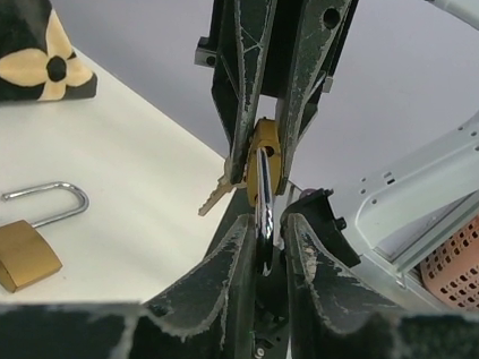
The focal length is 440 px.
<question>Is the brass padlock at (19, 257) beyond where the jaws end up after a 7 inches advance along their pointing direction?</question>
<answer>No.</answer>
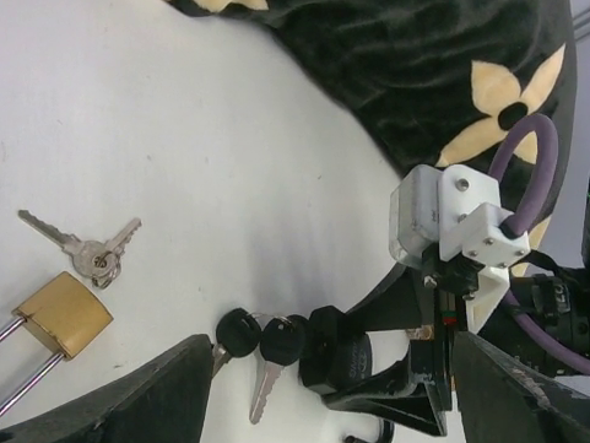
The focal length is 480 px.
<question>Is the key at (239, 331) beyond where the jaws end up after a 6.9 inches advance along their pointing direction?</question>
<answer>No.</answer>
